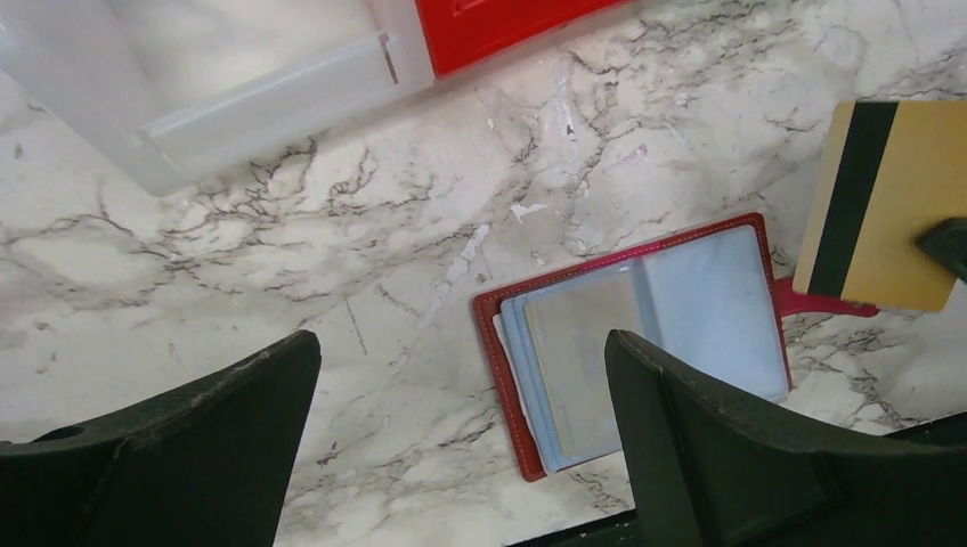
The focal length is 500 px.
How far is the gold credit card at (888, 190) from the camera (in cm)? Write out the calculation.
Physical size ≈ 8.1 cm
Opposite edges: (871, 302), (903, 101)
Size in the image = sqrt((903 - 871)^2 + (302 - 101)^2) = 204 px
Distance = focal length * physical size / size in the image = 500 * 8.1 / 204 = 19.9 cm
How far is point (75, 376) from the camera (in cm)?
22.1
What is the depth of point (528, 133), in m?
0.239
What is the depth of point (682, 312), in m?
0.254
